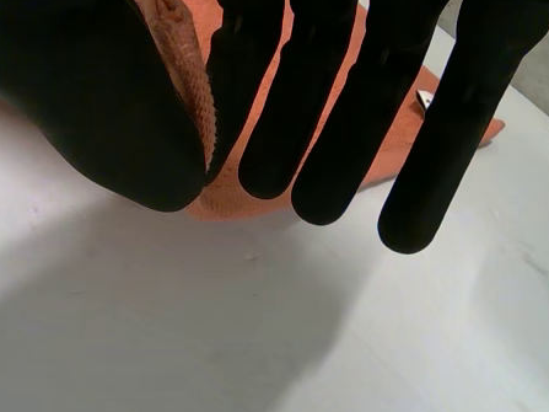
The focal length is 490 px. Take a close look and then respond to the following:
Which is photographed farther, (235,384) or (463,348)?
(463,348)

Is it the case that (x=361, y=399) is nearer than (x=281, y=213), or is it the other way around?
(x=361, y=399)

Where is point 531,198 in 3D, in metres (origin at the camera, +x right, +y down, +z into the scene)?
(0.190, -0.005, 0.364)

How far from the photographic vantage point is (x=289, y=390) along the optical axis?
0.145m

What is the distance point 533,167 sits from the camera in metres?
0.419

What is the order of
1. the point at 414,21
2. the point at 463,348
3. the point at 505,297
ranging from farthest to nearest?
the point at 505,297
the point at 463,348
the point at 414,21

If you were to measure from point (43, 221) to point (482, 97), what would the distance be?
0.406 feet

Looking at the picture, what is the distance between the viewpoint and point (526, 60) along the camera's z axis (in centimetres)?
59.7

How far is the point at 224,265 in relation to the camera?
16.6cm

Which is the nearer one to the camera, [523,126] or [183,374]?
[183,374]

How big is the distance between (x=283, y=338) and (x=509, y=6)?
11.0 cm

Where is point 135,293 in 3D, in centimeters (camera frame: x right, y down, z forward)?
(-4.1, 2.6, 14.1)

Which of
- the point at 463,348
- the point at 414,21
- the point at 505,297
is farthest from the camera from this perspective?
the point at 505,297

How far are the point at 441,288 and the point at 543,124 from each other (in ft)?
1.388

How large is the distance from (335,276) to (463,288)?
80mm

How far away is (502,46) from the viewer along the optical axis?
108 millimetres

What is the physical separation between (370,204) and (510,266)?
9.7 centimetres

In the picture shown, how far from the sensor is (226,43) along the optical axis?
12.9 centimetres

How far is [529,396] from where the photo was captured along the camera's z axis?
0.666 ft

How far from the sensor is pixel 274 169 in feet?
0.436

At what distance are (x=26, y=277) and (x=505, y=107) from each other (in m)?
0.507

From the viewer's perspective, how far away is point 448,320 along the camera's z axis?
0.210 meters

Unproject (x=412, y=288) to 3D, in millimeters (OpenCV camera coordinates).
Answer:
(60, 36, 213)
